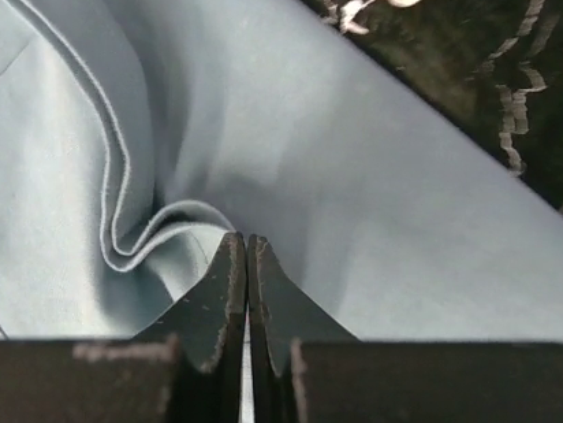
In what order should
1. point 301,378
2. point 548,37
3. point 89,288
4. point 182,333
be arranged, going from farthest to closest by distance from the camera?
point 89,288
point 548,37
point 182,333
point 301,378

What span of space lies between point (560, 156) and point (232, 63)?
0.320ft

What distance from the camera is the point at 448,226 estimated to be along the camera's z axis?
15.4 cm

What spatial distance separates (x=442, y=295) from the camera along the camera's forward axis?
158 millimetres

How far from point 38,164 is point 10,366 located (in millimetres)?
210

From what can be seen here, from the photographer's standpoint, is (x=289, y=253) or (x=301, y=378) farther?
(x=289, y=253)

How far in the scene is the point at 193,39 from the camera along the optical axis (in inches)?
6.80

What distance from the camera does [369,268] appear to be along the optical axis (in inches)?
6.55

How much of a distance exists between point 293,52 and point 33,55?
0.12 m

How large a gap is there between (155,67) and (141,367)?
16.4cm

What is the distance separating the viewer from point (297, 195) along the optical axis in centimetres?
17.0

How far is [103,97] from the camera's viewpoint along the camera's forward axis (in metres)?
0.16

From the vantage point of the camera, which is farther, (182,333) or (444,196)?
(444,196)

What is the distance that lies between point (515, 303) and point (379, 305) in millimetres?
38

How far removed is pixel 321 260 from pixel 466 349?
0.449 ft

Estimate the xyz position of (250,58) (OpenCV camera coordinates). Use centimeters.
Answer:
(-1.0, -4.8, 16.5)

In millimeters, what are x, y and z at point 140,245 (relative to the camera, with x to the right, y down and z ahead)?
(-51, 12, 190)

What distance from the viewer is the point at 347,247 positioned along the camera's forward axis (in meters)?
0.17

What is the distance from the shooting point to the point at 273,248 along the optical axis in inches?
6.97

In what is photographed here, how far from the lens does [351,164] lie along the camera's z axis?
6.32 inches

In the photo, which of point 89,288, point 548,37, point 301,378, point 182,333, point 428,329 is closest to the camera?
point 301,378

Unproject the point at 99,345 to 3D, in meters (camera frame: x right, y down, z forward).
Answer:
(-0.012, 0.009, 0.035)

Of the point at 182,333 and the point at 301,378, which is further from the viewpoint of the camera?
the point at 182,333
